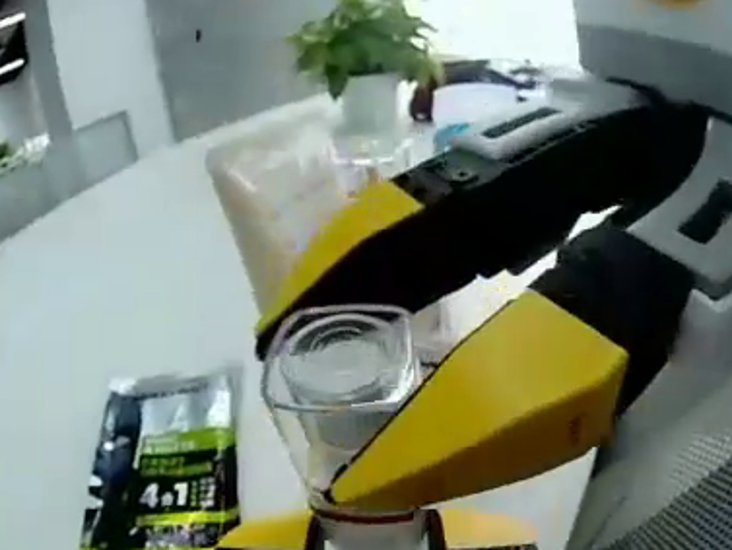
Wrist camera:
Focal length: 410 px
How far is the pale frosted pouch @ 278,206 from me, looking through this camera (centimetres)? Along the camera's viewing axis, the pale frosted pouch @ 278,206 is 13 cm out.
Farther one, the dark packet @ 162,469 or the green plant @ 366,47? Out of the dark packet @ 162,469 and the green plant @ 366,47, the one further from the camera is the green plant.
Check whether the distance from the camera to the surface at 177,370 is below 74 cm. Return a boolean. True
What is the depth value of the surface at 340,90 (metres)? The distance from the camera to the surface at 340,90 is 0.83 m.
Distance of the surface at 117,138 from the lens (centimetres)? Looking through the camera, the surface at 117,138 is about 156 cm away.
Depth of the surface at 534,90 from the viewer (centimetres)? The surface at 534,90 has a depth from the camera of 99 cm.
